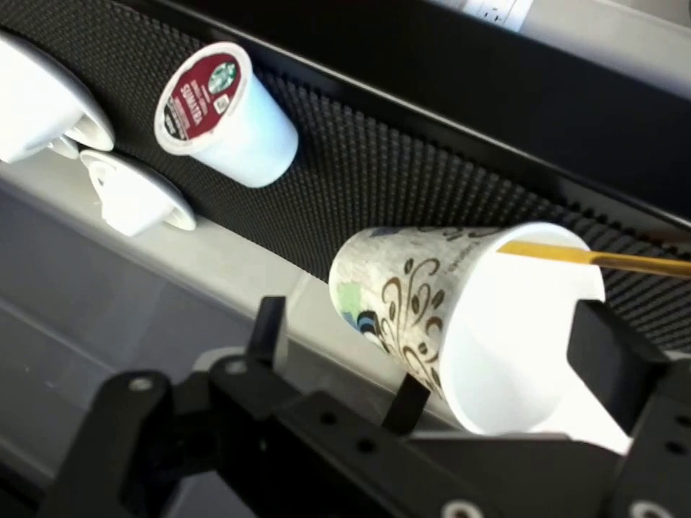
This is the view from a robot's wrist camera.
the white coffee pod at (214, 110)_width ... 4.5 centimetres
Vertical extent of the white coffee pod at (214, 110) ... 4.8 centimetres
